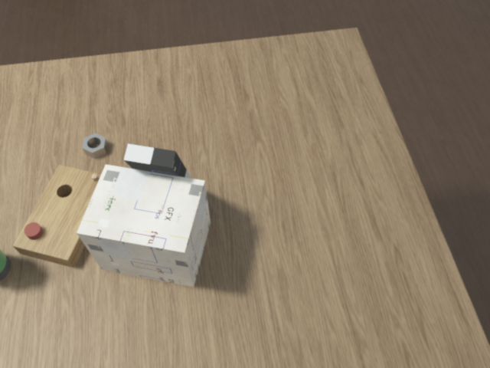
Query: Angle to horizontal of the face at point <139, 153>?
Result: 17 degrees
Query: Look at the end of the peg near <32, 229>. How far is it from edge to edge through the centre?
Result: 2.1 centimeters
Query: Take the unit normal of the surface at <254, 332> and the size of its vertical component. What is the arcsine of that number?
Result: 90 degrees
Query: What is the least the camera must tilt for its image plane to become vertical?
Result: 58 degrees
